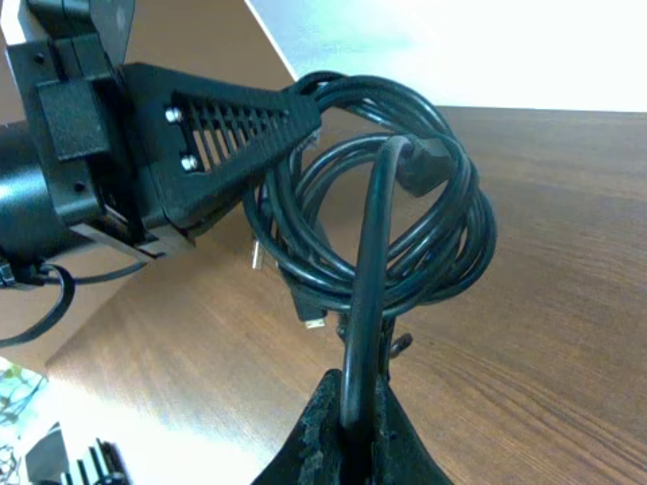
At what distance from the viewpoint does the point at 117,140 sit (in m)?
0.160

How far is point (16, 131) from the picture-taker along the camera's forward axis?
0.168 meters

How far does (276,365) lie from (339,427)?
512 millimetres

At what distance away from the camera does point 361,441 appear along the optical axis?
6.6cm

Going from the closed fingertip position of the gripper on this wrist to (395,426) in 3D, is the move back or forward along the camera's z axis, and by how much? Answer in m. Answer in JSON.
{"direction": "back", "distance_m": 0.026}

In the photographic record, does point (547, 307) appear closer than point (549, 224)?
Yes

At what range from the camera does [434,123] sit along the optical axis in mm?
213

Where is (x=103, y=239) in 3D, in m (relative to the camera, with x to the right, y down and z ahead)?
(-0.082, -0.001, 0.170)

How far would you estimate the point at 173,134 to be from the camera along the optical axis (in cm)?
17.7

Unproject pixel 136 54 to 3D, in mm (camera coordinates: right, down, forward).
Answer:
(-353, -357, 855)

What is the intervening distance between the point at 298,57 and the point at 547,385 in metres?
0.861

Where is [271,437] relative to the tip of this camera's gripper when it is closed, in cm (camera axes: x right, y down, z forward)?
(-6.5, 18.3, 40.0)

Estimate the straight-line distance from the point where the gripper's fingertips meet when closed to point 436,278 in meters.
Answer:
0.083

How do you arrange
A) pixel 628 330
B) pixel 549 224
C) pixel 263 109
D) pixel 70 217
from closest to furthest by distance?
pixel 70 217 → pixel 263 109 → pixel 628 330 → pixel 549 224

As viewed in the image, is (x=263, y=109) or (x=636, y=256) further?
(x=636, y=256)

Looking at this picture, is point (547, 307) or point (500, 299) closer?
point (547, 307)

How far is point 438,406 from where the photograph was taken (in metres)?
0.413

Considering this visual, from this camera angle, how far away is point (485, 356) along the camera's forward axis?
420 millimetres

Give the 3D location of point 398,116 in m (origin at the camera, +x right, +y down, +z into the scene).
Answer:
(0.038, -0.063, 0.216)

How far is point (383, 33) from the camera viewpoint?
2.430ft

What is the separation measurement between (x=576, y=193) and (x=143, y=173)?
48.6cm

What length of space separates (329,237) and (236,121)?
1.621 ft

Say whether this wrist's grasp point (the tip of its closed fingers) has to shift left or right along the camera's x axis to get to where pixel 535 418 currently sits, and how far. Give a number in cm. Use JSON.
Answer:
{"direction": "right", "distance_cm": 17.4}

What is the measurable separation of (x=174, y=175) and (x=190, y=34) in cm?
85.9

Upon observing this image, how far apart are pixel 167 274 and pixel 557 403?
0.731m

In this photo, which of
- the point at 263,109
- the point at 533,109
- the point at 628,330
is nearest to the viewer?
the point at 263,109

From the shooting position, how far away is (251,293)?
69.6 centimetres
